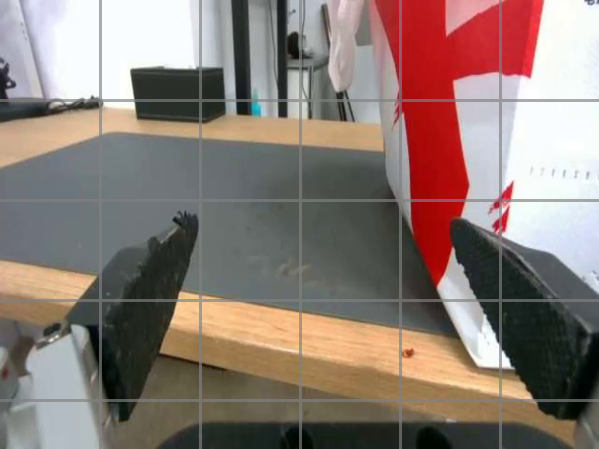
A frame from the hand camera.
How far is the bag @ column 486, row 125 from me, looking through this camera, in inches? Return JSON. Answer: {"result_in": 6.9}
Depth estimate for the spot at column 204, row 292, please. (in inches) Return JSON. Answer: {"result_in": 10.4}
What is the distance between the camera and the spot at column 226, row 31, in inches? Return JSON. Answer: {"result_in": 40.6}
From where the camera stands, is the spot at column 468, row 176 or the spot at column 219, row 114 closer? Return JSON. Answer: {"result": "spot at column 468, row 176"}
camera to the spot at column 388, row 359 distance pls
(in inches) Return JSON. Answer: {"result_in": 8.7}
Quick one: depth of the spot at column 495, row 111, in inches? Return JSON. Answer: {"result_in": 6.7}
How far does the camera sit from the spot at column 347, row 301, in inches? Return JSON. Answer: {"result_in": 10.2}
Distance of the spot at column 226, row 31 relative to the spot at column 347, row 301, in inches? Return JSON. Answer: {"result_in": 38.9}
